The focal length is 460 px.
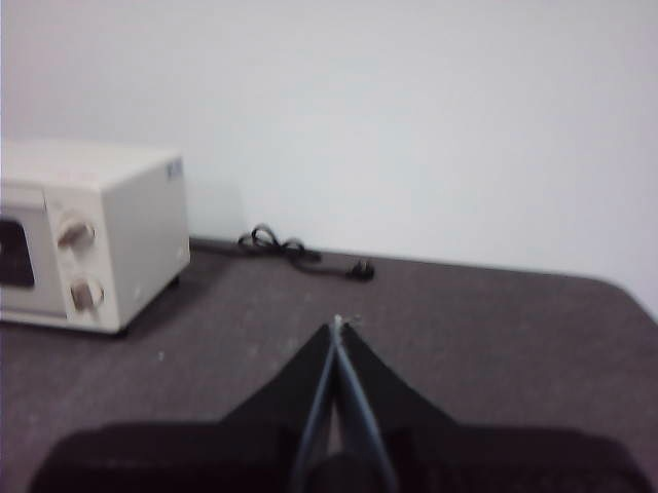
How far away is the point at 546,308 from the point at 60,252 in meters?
0.66

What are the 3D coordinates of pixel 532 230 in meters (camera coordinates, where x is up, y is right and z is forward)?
(0.026, 0.342, 0.816)

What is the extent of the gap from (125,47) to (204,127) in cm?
16.9

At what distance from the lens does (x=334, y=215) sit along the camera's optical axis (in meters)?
0.84

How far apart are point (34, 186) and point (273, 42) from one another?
0.42m

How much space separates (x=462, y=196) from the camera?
0.80 meters

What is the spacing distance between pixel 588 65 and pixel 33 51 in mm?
885

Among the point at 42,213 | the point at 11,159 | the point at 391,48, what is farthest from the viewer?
the point at 391,48

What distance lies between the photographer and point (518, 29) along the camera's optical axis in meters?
0.69

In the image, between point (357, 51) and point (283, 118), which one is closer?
point (357, 51)

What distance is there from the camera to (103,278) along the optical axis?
1.692ft

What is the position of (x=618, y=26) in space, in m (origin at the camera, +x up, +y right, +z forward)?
(0.322, 0.412, 0.679)

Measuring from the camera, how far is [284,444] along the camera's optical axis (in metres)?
0.06

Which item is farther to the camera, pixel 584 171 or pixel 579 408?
pixel 584 171

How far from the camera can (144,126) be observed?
0.80m

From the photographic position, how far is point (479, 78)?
2.384ft

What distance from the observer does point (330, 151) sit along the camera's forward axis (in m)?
0.79

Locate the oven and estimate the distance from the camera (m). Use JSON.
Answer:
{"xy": [87, 231], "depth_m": 0.492}
